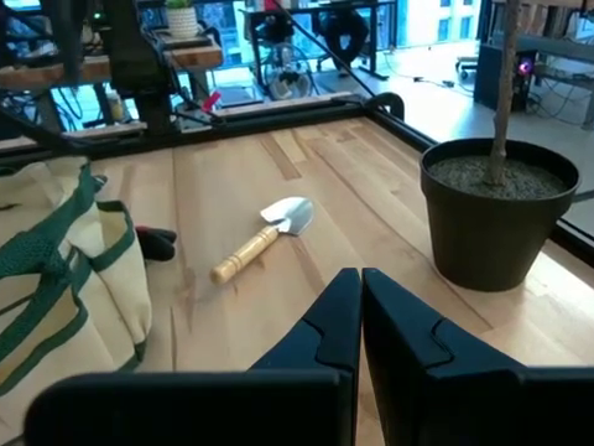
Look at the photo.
Estimate depth: pixel (x=267, y=73). Reply in plain English.
Answer:
I'd estimate 370.3 centimeters.
Find the depth of pixel (x=483, y=323). Reply in plain English.
Answer:
That's 30.1 centimeters.
Is pixel (x=585, y=131) at a shallower depth than pixel (x=374, y=265)?
Answer:
nope
